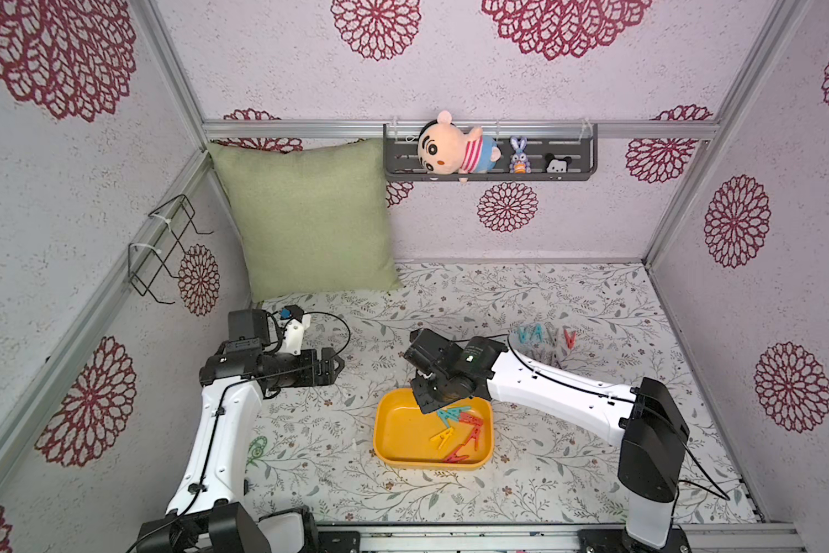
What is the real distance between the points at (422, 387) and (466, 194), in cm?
60.1
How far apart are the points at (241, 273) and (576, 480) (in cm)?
98.0
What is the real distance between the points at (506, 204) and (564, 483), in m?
0.718
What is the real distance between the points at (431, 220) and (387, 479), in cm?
69.3
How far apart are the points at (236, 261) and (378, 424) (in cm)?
62.1
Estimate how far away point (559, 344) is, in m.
1.054
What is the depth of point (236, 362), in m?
0.565
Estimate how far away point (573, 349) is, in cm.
104.9
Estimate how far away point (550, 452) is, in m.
0.883
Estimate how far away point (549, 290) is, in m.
1.176
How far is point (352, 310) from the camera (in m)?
1.131
